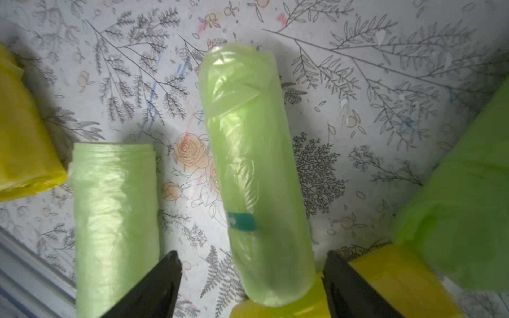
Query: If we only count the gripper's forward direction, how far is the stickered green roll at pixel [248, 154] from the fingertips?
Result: Approximately 0.028m.
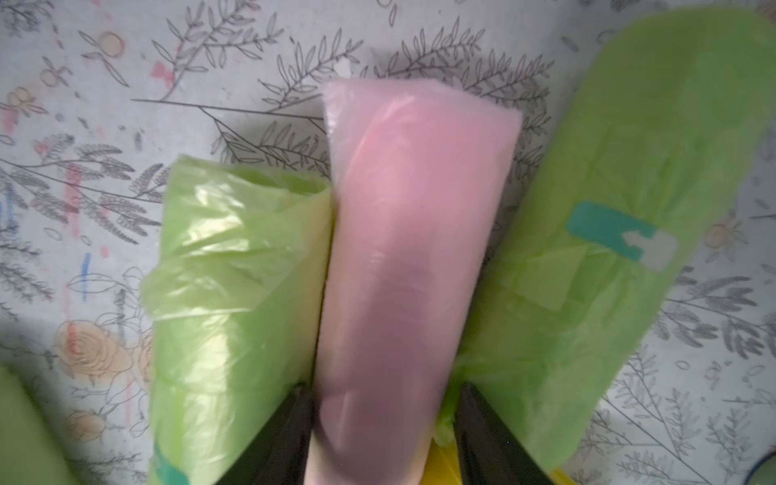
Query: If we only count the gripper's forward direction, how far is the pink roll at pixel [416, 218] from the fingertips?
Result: Approximately 0.007m.
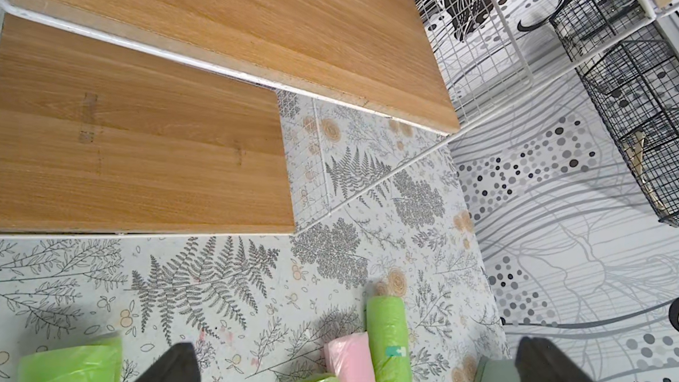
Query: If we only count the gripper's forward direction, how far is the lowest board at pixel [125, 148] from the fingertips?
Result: Approximately 0.267m.
